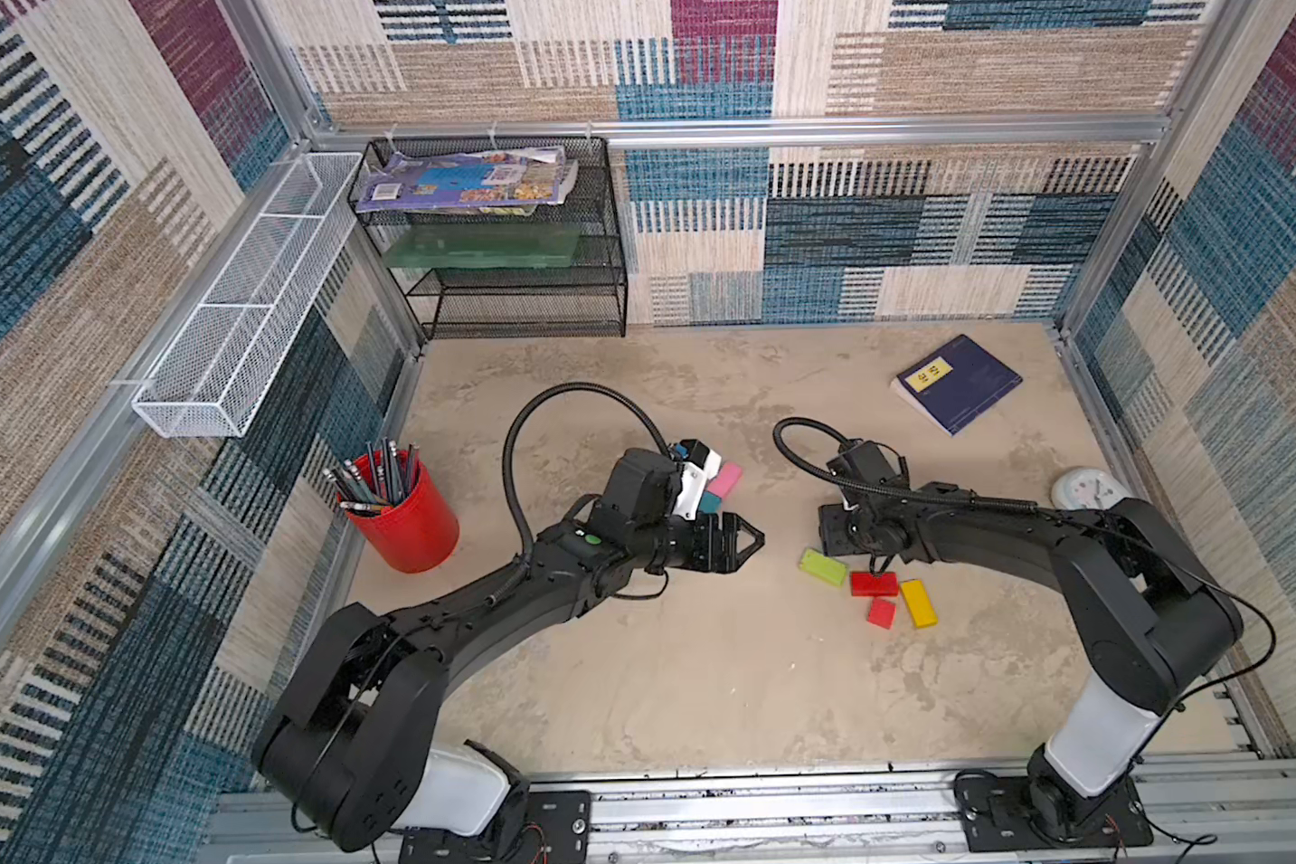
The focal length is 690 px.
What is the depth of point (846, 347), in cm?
121.3
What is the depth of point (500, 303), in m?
1.211
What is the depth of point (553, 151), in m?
0.932
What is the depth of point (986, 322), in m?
1.274
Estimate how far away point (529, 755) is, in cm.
80.1
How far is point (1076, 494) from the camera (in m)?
0.984
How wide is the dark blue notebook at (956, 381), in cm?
17.8
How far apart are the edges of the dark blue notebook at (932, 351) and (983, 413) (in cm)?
13.3
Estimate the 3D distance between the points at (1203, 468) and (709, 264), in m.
0.788
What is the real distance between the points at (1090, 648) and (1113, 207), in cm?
82.9
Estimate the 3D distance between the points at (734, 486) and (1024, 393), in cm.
51.3
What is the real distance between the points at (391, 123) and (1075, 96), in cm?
94.7
